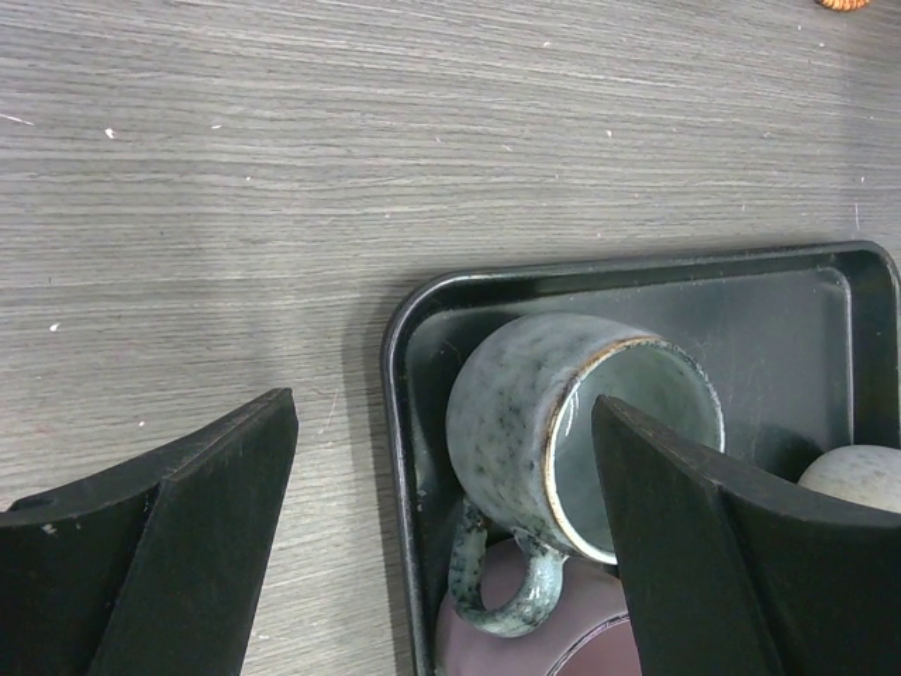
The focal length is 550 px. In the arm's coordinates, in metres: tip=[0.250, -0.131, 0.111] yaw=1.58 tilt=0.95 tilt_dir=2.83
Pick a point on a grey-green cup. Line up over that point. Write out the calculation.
Grey-green cup: pixel (527, 387)
Spot straight below the gripper: (356, 379)
Gap right in the image ~ 0.039 m
Gap up in the image ~ 0.002 m
Image right, in the arm's axes = (cos(yaw), sin(yaw)) = (cos(1.58), sin(1.58)) = (-0.009, 1.000)
Image up, in the arm's axes = (-sin(yaw), cos(yaw)) = (-1.000, -0.009)
Move = gap right * image right + gap up * image up = 0.039 * (-0.009, 1.000) + 0.002 * (-1.000, -0.009) = (-0.002, 0.039) m
Target = tip + move = (0.250, -0.131) + (-0.002, 0.039) = (0.248, -0.092) m
Distance to move = sqrt((-0.002)**2 + 0.039**2) = 0.039 m
Lined up before moving (within 0.02 m)? 0.039 >= 0.02, so no
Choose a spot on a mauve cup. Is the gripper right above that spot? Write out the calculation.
Mauve cup: pixel (586, 640)
Spot straight below the gripper: (356, 379)
Gap right in the image ~ 0.059 m
Gap up in the image ~ -0.085 m
Image right, in the arm's axes = (cos(yaw), sin(yaw)) = (cos(1.58), sin(1.58)) = (-0.009, 1.000)
Image up, in the arm's axes = (-sin(yaw), cos(yaw)) = (-1.000, -0.009)
Move = gap right * image right + gap up * image up = 0.059 * (-0.009, 1.000) + (-0.085) * (-1.000, -0.009) = (0.084, 0.060) m
Target = tip + move = (0.250, -0.131) + (0.084, 0.060) = (0.334, -0.071) m
Distance to move = sqrt(0.084**2 + 0.060**2) = 0.103 m
Lined up (within 0.02 m)? 0.103 >= 0.02, so no
